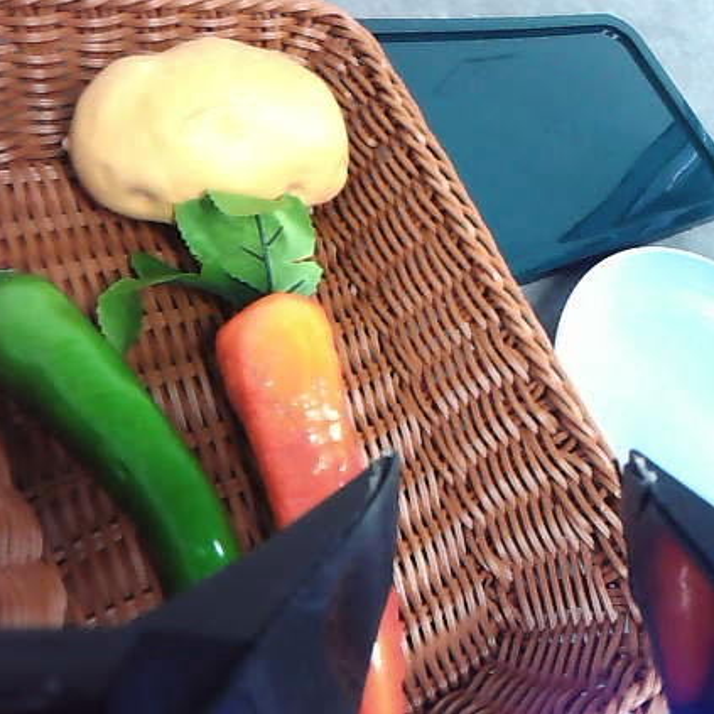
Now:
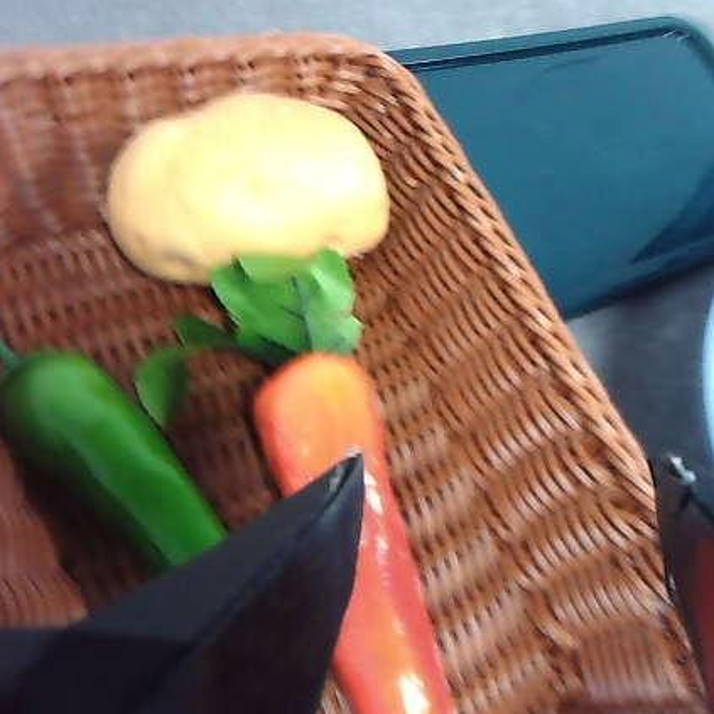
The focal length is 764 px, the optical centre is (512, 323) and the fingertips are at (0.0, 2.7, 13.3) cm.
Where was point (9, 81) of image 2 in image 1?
out of view
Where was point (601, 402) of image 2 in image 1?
[549, 352]
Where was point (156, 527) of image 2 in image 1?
[123, 447]
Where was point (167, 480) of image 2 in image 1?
[134, 403]
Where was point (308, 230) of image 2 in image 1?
[275, 174]
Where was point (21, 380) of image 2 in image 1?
out of view
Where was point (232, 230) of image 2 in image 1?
[201, 168]
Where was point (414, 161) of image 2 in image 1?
[374, 121]
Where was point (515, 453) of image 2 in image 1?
[464, 400]
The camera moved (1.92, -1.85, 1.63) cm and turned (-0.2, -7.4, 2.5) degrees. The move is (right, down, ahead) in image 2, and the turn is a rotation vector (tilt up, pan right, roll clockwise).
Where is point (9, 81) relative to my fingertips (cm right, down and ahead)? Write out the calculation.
Match in image 1: out of view, so can't triangulate
Depth ≈ 24.4 cm
Right of the camera = (x − centre x) × depth ÷ focal length = (9 − 512) × 24.4 ÷ 764 = -16.1 cm
Down from the camera = (y − centre y) × depth ÷ focal length = (81 − 323) × 24.4 ÷ 764 = -7.7 cm
Offset = (right, down, depth) − fingertips = (-16.1, -7.7, 24.4) − (0.0, 2.7, 13.3) = (-16.1, -10.4, 11.1) cm
Between the fingers? no
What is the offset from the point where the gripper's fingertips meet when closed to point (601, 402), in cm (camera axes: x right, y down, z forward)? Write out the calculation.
Match in image 1: (549, 352)
Lens distortion: small
With the camera's turn undone = (549, 352) rotated by (0.2, 7.4, -2.5) degrees = (650, 346)
Parallax in y = 346 − 402 = -56 px
Pixels from centre = 346 − 323 = 23 px
Depth = (focal length × move down − pixels from centre × move ahead) ÷ parallax = (764 × (-1.85) − 23 × 1.63) ÷ (-56) = (-1413.4 − 37.49) ÷ (-56) = -1450.89 ÷ (-56) = 25.9 cm
Right of the camera = (x − centre x) × depth ÷ focal length = (601 − 512) × 25.9 ÷ 764 = 3.0 cm
Down from the camera = (y − centre y) × depth ÷ focal length = (402 − 323) × 25.9 ÷ 764 = 2.7 cm
Offset = (right, down, depth) − fingertips = (3.0, 2.7, 25.9) − (0.0, 2.7, 13.3) = (3.0, 0.0, 12.6) cm
Between the fingers? no
